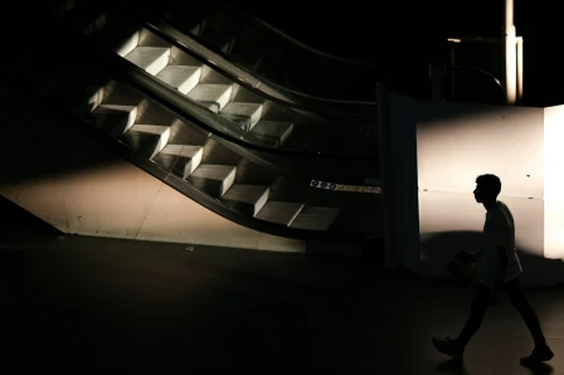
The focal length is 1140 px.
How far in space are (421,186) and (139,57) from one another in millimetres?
5366

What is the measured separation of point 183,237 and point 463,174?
3204 millimetres

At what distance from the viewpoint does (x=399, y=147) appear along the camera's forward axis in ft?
33.7

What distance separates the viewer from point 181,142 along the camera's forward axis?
12.3 metres

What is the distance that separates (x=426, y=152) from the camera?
990 centimetres

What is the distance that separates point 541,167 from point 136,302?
11.8 feet

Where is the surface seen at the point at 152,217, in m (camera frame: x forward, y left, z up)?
(11.61, 1.31, -0.30)

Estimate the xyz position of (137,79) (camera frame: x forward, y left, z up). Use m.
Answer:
(12.31, 1.54, 1.15)

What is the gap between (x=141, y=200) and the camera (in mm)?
11633

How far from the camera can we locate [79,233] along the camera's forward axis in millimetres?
11956

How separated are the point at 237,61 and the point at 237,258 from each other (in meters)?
4.38

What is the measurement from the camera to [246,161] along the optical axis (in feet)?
39.5

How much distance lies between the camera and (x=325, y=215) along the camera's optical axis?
11585mm

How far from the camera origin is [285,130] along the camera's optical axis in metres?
13.6

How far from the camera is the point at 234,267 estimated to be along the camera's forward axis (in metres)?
10.7

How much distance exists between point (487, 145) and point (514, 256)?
2010 mm

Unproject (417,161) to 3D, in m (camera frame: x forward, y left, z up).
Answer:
(9.99, -1.20, 0.23)

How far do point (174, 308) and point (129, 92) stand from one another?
364 cm

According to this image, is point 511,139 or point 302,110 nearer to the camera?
point 511,139
